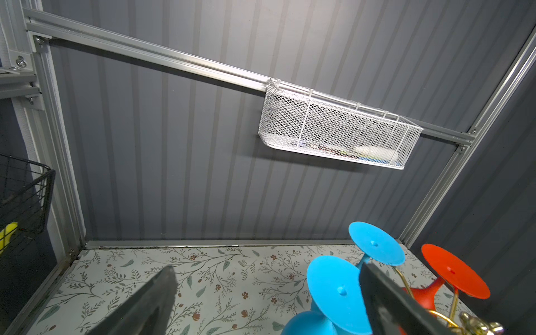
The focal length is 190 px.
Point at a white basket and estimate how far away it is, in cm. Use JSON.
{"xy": [310, 126], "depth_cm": 38.2}
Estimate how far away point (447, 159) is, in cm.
71.4
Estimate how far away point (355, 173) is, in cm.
64.2
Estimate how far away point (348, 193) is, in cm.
67.4
